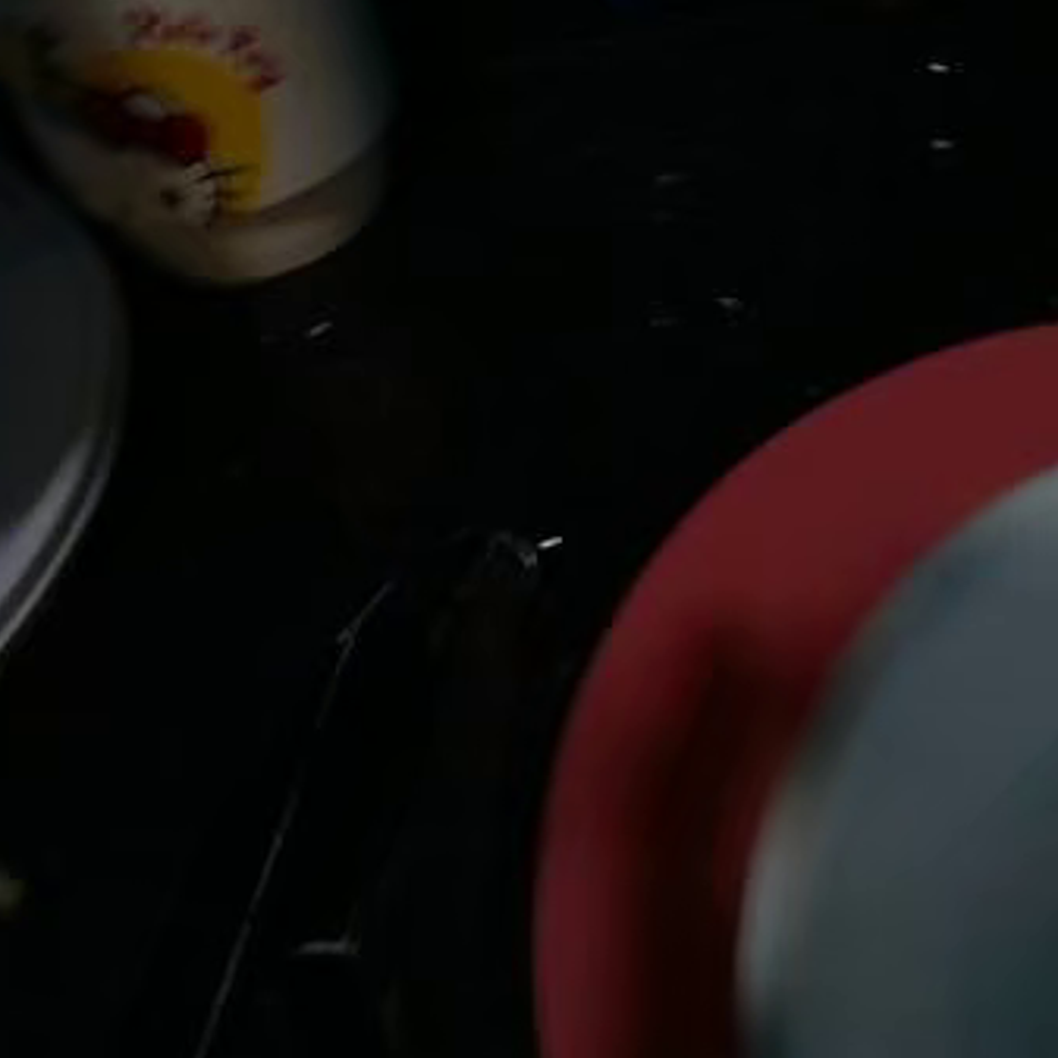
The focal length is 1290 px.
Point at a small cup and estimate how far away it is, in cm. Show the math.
Position in the image: (180, 36)
Edges: (7, 89), (367, 14)
Size in the image = √((367 - 7)² + (89 - 14)²) = 368 px
True size ≈ 7.4 cm
Depth = focal length · true size / size in the image = 1290 · 7.4 / 368 = 25.9 cm
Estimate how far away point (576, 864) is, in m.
0.173
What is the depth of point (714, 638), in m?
0.203
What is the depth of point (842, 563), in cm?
21.7
